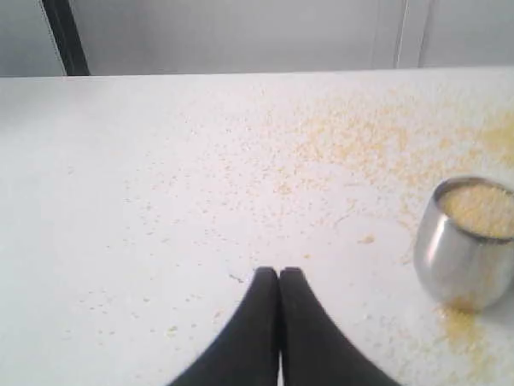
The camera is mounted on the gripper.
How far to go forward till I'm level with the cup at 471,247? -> 0.146 m
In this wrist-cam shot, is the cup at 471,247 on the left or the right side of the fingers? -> right
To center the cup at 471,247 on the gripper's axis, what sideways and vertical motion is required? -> right 0.129 m; down 0.064 m
